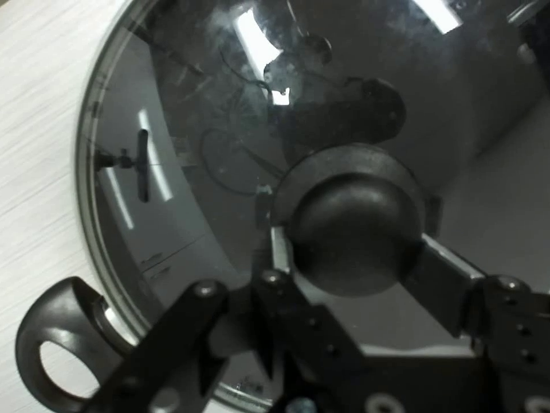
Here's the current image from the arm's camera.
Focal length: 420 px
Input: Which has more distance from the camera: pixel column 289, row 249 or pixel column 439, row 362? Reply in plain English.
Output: In this photo, of pixel column 439, row 362 and pixel column 289, row 249, the more distant one is pixel column 289, row 249.
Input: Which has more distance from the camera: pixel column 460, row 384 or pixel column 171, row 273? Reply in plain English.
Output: In this photo, of pixel column 171, row 273 and pixel column 460, row 384, the more distant one is pixel column 171, row 273.
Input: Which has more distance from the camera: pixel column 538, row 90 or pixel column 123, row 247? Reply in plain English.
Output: In this photo, of pixel column 123, row 247 and pixel column 538, row 90, the more distant one is pixel column 123, row 247.
